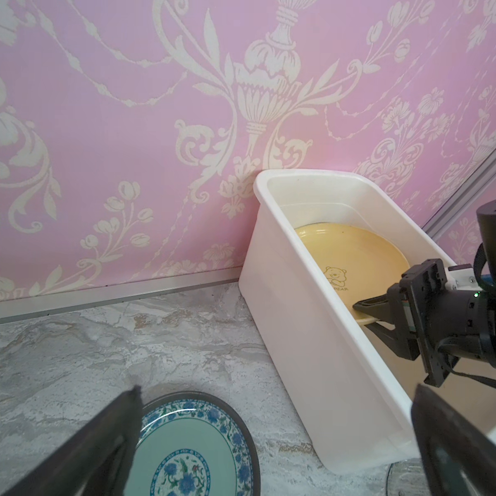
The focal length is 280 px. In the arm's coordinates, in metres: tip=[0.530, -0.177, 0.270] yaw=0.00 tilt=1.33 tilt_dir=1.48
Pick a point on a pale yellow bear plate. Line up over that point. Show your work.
Pale yellow bear plate: pixel (351, 253)
Spot straight below the gripper: below the image
Gap right in the image ≈ 0.177 m
Gap up in the image ≈ 0.267 m
Image right, in the arm's axes = (cos(yaw), sin(yaw)) = (cos(0.00), sin(0.00)) = (1.000, 0.000)
Image up, in the arm's axes = (-sin(yaw), cos(yaw)) = (0.000, 1.000)
Move = gap right × image right + gap up × image up = 0.177 × (1.000, 0.000) + 0.267 × (0.000, 1.000) = (0.177, 0.267) m
New position = tip + move = (0.530, -0.177) + (0.177, 0.267) = (0.707, 0.090) m
Length of the move = √(0.177² + 0.267²) = 0.320 m
Lined up before the move (within 0.02 m)? 0.320 ≥ 0.02, so no
